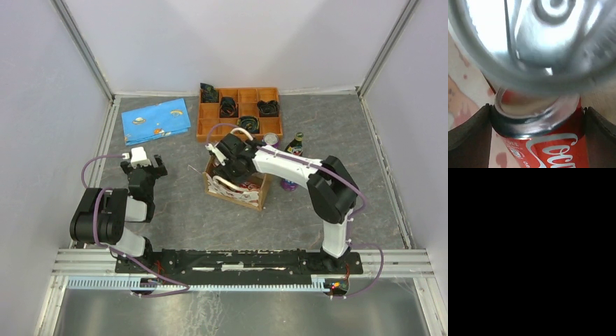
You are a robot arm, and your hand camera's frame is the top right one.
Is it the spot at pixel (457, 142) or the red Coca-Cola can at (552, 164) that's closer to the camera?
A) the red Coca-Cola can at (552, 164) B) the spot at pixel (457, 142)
B)
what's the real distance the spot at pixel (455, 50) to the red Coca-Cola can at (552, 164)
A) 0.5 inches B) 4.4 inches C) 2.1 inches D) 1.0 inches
B)
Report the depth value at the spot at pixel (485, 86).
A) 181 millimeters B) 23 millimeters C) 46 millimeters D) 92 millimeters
A)
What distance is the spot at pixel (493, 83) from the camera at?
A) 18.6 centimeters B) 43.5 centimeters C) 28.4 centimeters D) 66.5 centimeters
A)
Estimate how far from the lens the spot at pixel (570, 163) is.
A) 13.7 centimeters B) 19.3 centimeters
A)
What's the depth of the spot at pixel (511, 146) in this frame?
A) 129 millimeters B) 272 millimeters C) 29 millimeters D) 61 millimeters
A)
